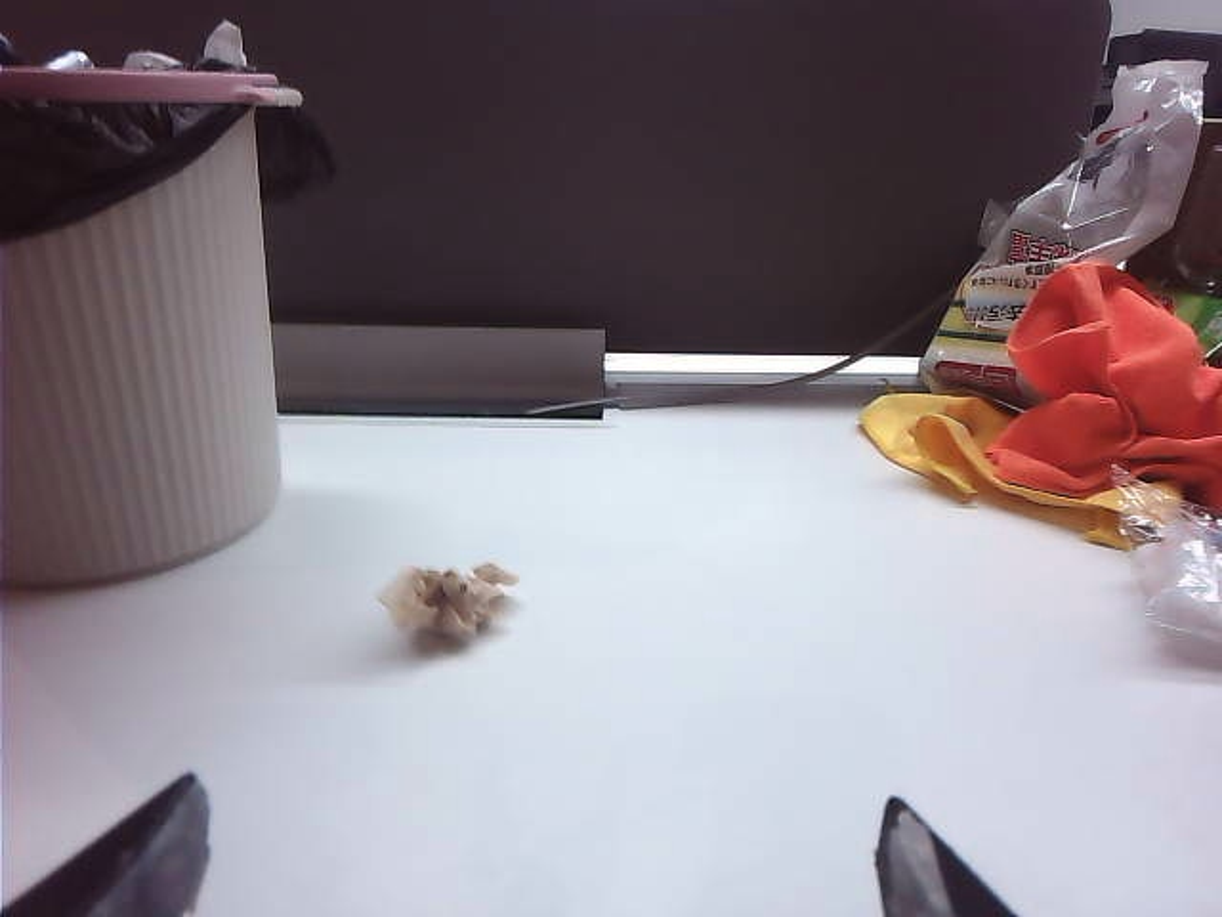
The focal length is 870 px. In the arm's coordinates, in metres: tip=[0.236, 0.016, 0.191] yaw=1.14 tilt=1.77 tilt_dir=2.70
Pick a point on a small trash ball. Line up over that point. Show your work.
Small trash ball: pixel (445, 598)
Where the gripper would land: below the image
Offset right in the image ≈ -0.087 m
Offset up in the image ≈ 0.296 m
Image right, in the arm's axes = (cos(yaw), sin(yaw)) = (cos(1.14), sin(1.14)) = (0.418, 0.909)
Image up, in the arm's axes = (-sin(yaw), cos(yaw)) = (-0.909, 0.418)
Move = offset right × image right + offset up × image up = -0.087 × (0.418, 0.909) + 0.296 × (-0.909, 0.418) = (-0.305, 0.045) m
Target = tip + move = (0.236, 0.016) + (-0.305, 0.045) = (-0.069, 0.061) m
Distance to move = √((-0.305)² + 0.045²) = 0.308 m
Lined up already (within 0.02 m)? 0.308 ≥ 0.02, so no
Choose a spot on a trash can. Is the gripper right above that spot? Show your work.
Trash can: pixel (126, 323)
Where the gripper would land: below the image
Offset right in the image ≈ -0.240 m
Offset up in the image ≈ 0.341 m
Image right, in the arm's axes = (cos(yaw), sin(yaw)) = (cos(1.14), sin(1.14)) = (0.418, 0.909)
Image up, in the arm's axes = (-sin(yaw), cos(yaw)) = (-0.909, 0.418)
Move = offset right × image right + offset up × image up = -0.240 × (0.418, 0.909) + 0.341 × (-0.909, 0.418) = (-0.410, -0.076) m
Target = tip + move = (0.236, 0.016) + (-0.410, -0.076) = (-0.174, -0.060) m
Distance to move = √((-0.410)² + (-0.076)²) = 0.417 m
Lined up (within 0.02 m)? 0.417 ≥ 0.02, so no
